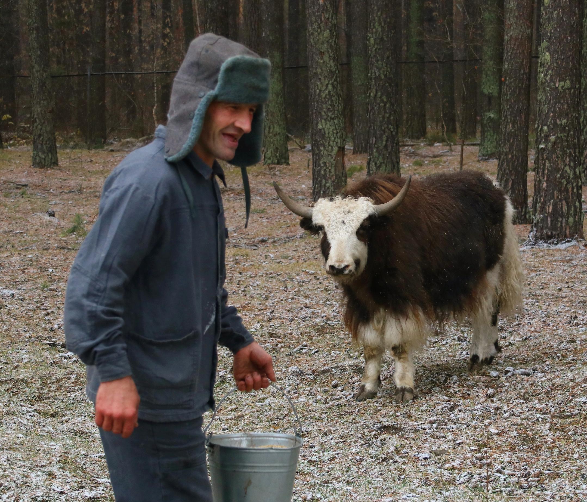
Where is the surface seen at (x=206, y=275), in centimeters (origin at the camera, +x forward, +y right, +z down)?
(262, -30, 8)

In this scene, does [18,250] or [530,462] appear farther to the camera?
[18,250]

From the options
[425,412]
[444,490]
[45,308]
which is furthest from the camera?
[45,308]

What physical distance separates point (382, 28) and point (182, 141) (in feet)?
43.5

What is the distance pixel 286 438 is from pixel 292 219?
1193cm

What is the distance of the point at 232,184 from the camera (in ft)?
62.9

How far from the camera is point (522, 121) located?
1302cm

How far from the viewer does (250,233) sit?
1380cm

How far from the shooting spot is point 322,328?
8.18 meters

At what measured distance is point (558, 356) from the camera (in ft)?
21.9

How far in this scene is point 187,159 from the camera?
2.56 m

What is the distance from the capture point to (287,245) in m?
12.6

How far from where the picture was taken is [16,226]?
13.8 metres

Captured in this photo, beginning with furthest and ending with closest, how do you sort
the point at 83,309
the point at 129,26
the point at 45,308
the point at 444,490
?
the point at 129,26 → the point at 45,308 → the point at 444,490 → the point at 83,309

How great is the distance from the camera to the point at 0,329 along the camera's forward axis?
7977 millimetres

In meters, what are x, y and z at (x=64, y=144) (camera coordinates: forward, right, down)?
(27.39, -8.18, -3.79)

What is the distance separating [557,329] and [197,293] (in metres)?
5.73

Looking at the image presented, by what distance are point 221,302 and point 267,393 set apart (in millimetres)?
3589

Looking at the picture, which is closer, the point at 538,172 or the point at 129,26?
the point at 538,172

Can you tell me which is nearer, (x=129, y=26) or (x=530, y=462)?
(x=530, y=462)

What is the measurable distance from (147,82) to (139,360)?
31.8 metres

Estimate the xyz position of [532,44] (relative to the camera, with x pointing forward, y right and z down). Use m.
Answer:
(14.02, 4.36, -3.77)

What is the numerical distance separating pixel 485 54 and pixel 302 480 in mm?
17326
